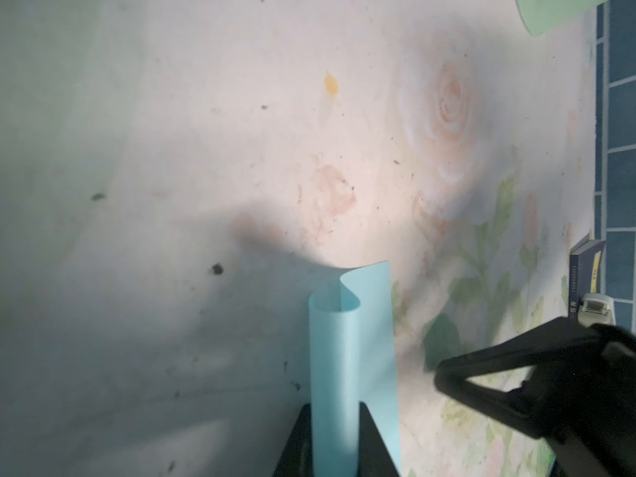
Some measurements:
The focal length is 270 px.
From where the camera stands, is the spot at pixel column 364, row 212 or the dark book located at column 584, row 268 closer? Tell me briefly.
Going with the spot at pixel column 364, row 212.
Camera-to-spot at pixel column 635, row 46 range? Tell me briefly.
I'd say 37.3 cm.
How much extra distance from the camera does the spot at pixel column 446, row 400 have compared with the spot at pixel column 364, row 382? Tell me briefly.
The gap is 4.3 cm.
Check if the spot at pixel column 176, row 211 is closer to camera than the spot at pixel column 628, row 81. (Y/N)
Y
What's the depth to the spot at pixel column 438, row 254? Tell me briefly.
Depth: 14.3 cm.
